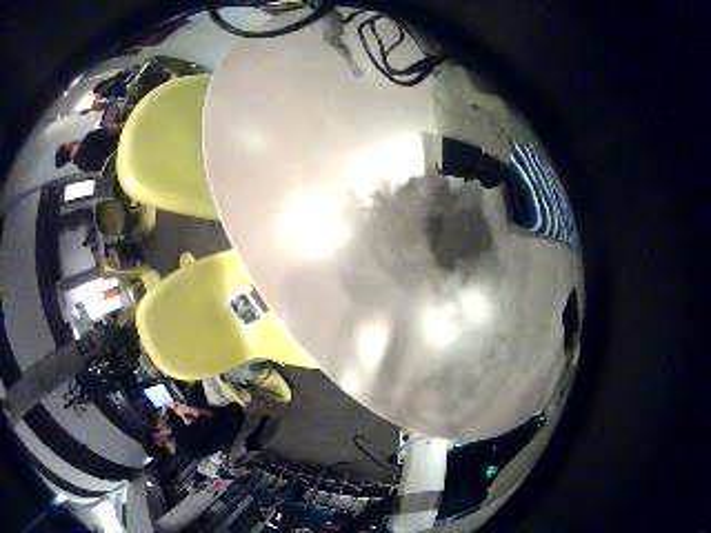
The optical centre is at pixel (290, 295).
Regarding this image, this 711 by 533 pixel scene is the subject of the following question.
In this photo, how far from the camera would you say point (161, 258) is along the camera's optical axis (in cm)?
192.8

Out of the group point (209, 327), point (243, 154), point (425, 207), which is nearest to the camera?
point (425, 207)

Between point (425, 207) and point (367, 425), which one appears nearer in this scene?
point (425, 207)

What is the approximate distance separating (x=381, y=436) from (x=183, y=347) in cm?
176.2

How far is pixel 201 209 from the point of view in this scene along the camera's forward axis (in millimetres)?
290

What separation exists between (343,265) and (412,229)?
60mm

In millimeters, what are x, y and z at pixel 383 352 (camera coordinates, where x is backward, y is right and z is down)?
(-139, 88, 53)

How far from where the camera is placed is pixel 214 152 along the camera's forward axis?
14.9 cm

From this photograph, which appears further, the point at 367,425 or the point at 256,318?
the point at 367,425

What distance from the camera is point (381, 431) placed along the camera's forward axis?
1.099 meters

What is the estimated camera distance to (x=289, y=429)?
1.745 m

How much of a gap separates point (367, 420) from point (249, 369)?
1.109m

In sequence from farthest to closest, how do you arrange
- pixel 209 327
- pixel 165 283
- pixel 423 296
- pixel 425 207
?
1. pixel 209 327
2. pixel 165 283
3. pixel 423 296
4. pixel 425 207

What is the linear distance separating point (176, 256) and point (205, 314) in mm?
1529

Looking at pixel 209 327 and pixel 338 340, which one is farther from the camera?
pixel 209 327

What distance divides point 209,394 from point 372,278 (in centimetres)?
137.7

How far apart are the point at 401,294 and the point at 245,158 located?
0.194 metres

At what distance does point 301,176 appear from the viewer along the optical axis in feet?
0.399

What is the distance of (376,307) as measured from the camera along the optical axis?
0.427ft

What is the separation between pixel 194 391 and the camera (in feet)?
4.197

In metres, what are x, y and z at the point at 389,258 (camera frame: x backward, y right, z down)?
(-0.113, 0.076, -0.028)

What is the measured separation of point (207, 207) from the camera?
0.295 m

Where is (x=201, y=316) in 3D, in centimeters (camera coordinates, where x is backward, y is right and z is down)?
(-61.7, -35.4, 8.4)
